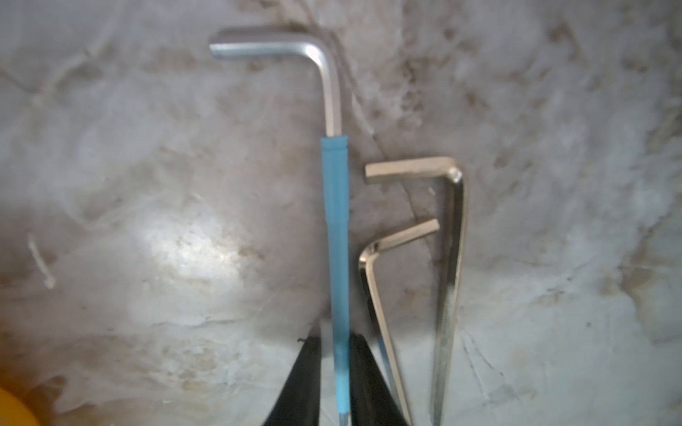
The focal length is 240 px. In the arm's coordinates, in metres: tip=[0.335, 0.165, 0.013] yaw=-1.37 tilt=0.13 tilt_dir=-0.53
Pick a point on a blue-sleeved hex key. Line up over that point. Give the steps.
Blue-sleeved hex key: at (335, 221)
Going straight down, the gripper lands at: (337, 348)
Error right in the picture ≈ -0.002 m
Error up in the picture ≈ 0.054 m
Picture right, in the arm's axes = (cos(yaw), sin(yaw)) = (cos(-1.37), sin(-1.37)) = (0.199, -0.980)
Picture up, in the arm's axes = (-sin(yaw), cos(yaw)) = (0.980, 0.199)
Move = error right × picture right + error up × picture up = -0.002 × (0.199, -0.980) + 0.054 × (0.980, 0.199) = (0.053, 0.013) m
Target = tip + move = (0.335, 0.165) + (0.053, 0.013) = (0.388, 0.178) m
Length of the move = √(0.053² + 0.013²) = 0.055 m
Lined up before moving (within 0.02 m)? 0.055 ≥ 0.02, so no
